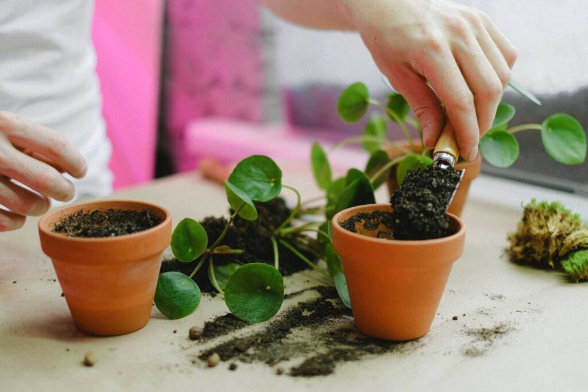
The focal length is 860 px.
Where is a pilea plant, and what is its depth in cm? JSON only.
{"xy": [416, 155], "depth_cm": 72.2}
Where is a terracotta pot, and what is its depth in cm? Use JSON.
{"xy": [394, 276], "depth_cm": 57.8}
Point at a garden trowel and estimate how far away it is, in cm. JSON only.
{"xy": [448, 154], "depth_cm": 63.1}
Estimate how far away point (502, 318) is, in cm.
63.7
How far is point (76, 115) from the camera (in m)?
0.90
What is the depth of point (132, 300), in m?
0.60
